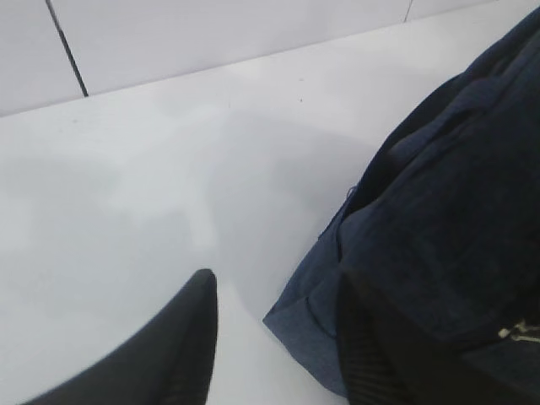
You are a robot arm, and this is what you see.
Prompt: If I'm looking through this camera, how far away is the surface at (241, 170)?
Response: Roughly 370mm from the viewpoint.

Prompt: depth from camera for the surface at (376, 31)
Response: That's 510mm.

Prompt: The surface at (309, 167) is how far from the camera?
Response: 376mm from the camera.

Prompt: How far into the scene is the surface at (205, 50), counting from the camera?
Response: The surface at (205, 50) sits about 431mm away.

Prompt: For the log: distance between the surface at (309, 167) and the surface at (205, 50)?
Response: It comes to 170mm.

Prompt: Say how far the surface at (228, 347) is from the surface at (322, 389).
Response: 66mm or so.

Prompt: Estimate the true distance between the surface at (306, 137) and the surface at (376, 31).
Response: It's about 204mm.

